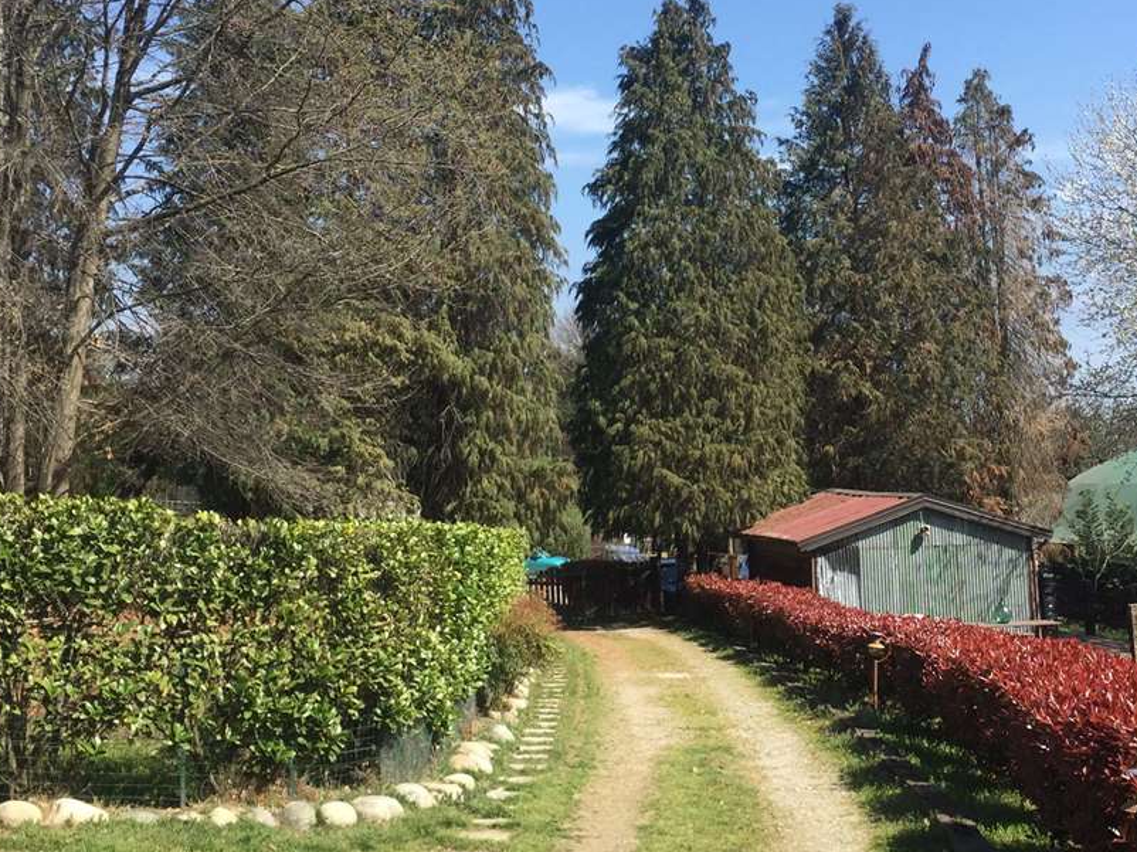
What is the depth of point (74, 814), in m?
7.992
